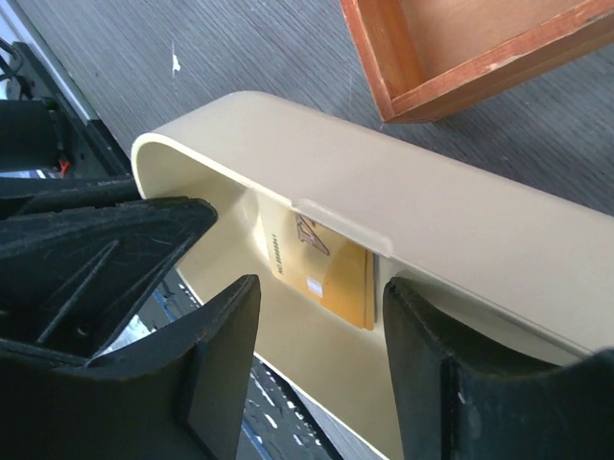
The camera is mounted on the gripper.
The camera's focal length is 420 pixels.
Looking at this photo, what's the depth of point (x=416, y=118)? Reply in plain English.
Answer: The camera is separated from point (x=416, y=118) by 6.6 inches.
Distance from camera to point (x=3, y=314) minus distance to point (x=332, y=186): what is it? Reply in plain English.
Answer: Relative to point (x=332, y=186), point (x=3, y=314) is further back by 1.8 inches.
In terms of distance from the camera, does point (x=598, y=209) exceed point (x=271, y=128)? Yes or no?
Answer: yes
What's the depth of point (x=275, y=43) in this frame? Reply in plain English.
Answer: The camera depth at point (x=275, y=43) is 9.3 inches.
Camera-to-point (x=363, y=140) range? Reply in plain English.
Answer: In this image, the depth of point (x=363, y=140) is roughly 4.5 inches.
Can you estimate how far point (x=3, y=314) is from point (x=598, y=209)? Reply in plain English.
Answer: The distance from point (x=598, y=209) to point (x=3, y=314) is 8.8 inches.
